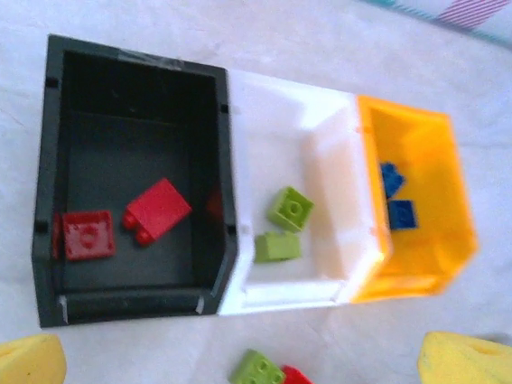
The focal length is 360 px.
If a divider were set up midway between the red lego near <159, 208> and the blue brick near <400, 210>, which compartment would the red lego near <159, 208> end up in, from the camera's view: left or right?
left
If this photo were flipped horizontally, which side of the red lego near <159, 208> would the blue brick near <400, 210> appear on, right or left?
left
